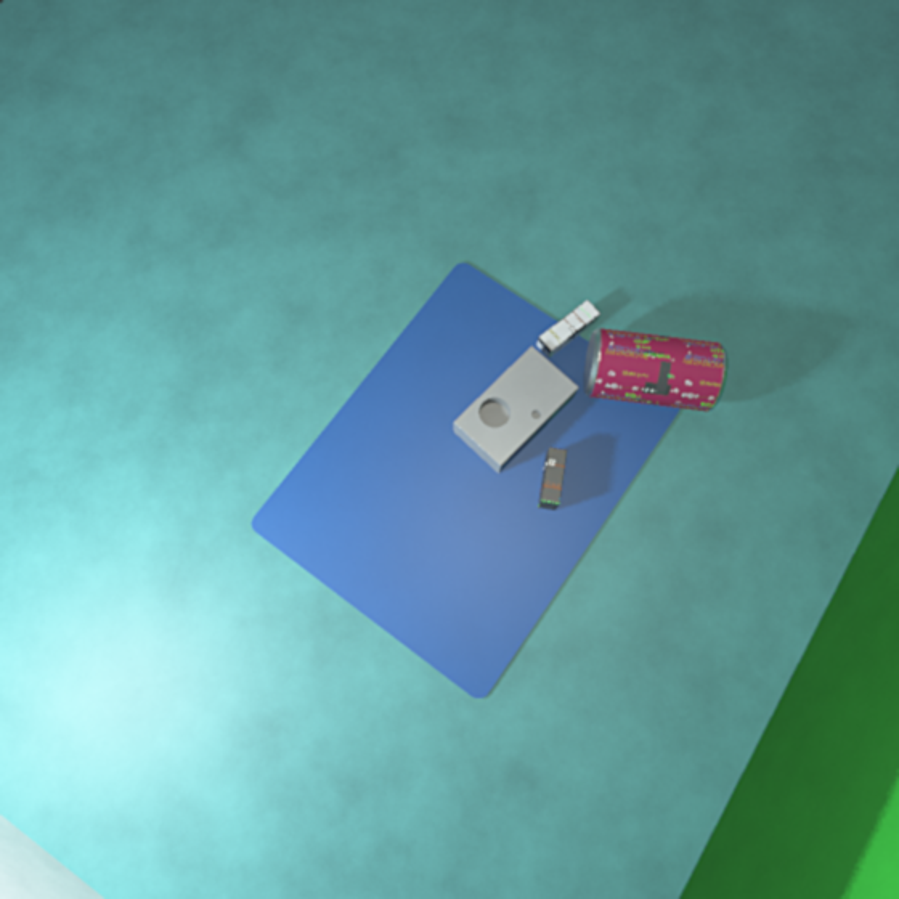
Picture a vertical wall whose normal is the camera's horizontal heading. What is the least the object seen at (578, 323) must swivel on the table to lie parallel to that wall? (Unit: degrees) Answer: 39°.
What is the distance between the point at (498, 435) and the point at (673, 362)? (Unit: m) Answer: 0.173 m.
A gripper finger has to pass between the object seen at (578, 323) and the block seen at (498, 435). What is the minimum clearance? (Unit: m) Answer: 0.014 m.
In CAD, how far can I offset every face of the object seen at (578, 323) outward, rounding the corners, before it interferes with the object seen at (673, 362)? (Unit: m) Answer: 0.016 m.
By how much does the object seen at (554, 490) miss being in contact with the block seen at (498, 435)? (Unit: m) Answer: 0.020 m.
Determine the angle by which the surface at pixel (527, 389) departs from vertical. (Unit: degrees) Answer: 90°.
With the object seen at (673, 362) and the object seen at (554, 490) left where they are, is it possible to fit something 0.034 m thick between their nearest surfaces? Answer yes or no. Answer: Yes.
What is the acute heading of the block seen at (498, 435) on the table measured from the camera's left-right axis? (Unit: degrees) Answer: 45°.
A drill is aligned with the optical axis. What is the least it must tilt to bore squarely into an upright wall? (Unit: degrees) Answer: 75°.
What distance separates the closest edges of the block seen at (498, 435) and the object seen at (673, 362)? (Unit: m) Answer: 0.007 m.
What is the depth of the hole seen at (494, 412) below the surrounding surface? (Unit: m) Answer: 0.017 m.
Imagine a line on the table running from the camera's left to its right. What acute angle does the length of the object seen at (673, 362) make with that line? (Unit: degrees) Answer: 8°.
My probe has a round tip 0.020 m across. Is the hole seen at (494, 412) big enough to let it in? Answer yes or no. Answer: Yes.
